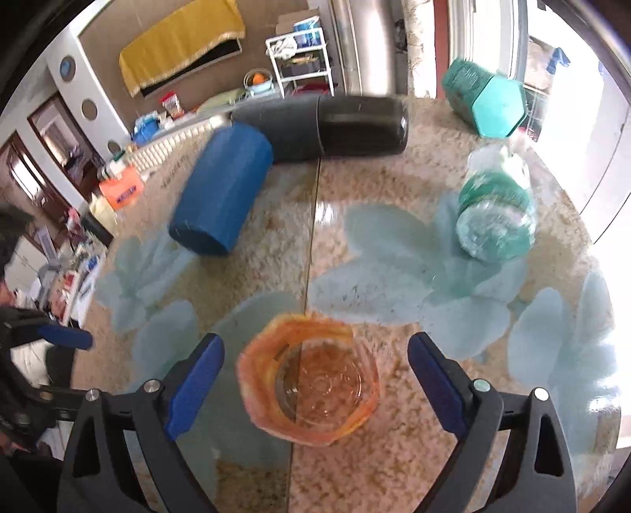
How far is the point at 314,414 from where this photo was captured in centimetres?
13.2

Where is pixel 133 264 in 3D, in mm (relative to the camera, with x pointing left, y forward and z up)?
(229, 237, 4)

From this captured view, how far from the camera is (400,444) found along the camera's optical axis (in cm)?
11.2

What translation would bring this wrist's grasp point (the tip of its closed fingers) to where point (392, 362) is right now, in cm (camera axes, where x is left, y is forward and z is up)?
(-4.6, 1.1, -2.3)

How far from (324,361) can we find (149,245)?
250mm

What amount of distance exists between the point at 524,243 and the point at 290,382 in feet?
0.607

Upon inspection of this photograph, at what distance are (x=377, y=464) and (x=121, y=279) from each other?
32.6 centimetres

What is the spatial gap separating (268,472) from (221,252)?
0.584 ft

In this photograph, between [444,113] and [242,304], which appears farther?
[444,113]

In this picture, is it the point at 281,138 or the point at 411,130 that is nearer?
the point at 281,138

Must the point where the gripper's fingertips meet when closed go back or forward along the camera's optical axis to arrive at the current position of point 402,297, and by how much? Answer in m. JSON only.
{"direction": "forward", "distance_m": 0.031}

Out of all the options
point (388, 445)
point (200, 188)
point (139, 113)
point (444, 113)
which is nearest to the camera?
point (388, 445)

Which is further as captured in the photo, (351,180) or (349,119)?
(351,180)

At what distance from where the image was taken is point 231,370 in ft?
0.511

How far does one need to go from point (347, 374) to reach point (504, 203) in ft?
0.479

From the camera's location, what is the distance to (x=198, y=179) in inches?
7.11

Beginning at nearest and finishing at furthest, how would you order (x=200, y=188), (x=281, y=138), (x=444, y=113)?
(x=200, y=188) < (x=281, y=138) < (x=444, y=113)

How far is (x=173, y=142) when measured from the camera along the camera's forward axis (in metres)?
1.624

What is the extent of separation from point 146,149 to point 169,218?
7.348 ft

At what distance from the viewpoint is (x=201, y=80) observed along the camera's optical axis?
137.0 centimetres

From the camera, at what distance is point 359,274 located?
176 millimetres

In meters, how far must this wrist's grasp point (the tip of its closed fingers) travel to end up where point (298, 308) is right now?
0.045

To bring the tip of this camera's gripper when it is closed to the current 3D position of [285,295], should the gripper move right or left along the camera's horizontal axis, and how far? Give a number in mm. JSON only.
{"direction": "left", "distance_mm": 25}

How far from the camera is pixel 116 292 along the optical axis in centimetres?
22.1

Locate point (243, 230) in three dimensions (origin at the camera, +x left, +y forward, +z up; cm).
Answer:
(7.0, 22.0, 3.5)

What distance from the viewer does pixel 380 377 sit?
137 millimetres

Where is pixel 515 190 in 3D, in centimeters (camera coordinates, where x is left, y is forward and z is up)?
(-12.9, 11.3, 5.1)
